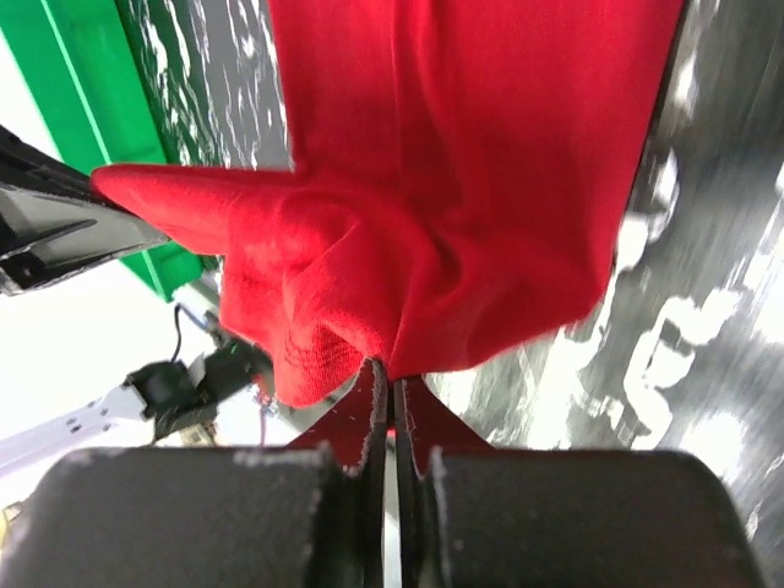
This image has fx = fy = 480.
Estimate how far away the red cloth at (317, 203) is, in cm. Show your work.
Physical size ≈ 23.8 cm
Endpoints: (120, 203), (624, 203)
Size in pixels = 624 - 120 = 504 px
Depth = focal length * physical size / size in pixels = 480 * 23.8 / 504 = 22.7 cm
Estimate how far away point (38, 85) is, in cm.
60.3
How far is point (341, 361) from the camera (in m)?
0.17
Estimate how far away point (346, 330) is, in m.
0.15
